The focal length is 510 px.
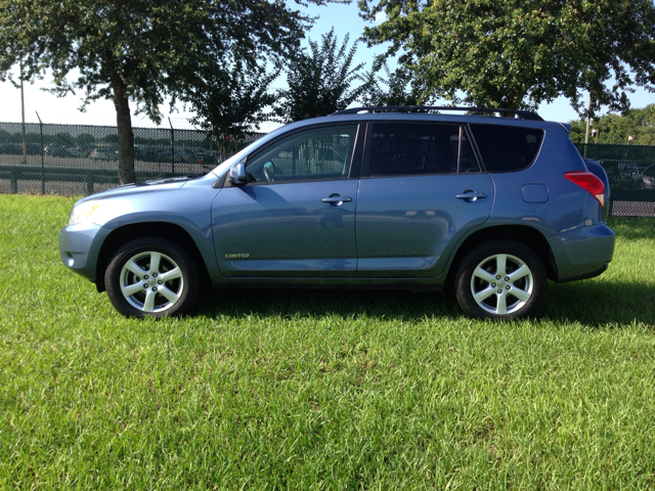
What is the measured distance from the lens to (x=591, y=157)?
14.7m

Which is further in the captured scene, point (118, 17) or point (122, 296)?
point (118, 17)

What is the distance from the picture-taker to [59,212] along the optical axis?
35.7ft

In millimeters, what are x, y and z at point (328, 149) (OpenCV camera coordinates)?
(5, -853, 4504)

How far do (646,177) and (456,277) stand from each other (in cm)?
1329

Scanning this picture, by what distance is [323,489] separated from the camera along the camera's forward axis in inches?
87.2

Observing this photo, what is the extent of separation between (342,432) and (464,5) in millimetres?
11789

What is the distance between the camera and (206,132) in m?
14.0

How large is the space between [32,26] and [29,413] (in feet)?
41.8

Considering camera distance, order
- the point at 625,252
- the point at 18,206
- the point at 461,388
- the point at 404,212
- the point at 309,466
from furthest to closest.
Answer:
1. the point at 18,206
2. the point at 625,252
3. the point at 404,212
4. the point at 461,388
5. the point at 309,466

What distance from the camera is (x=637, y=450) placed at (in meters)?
2.50

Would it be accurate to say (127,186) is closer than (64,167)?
Yes

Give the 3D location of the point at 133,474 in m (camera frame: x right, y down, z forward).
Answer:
(-0.87, 1.02, 2.26)

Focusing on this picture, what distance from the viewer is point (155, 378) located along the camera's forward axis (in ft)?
10.5

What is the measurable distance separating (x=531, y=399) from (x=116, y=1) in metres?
13.3

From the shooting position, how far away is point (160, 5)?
12625 mm

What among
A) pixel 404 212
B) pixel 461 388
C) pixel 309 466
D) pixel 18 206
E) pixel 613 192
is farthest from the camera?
pixel 613 192

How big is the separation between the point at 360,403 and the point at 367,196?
194 centimetres

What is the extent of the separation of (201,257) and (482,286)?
2.53 m

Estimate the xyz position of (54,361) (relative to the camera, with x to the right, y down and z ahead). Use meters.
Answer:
(-1.86, 0.79, 3.45)

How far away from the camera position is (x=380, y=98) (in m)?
13.8

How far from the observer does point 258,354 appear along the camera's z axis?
3.61m
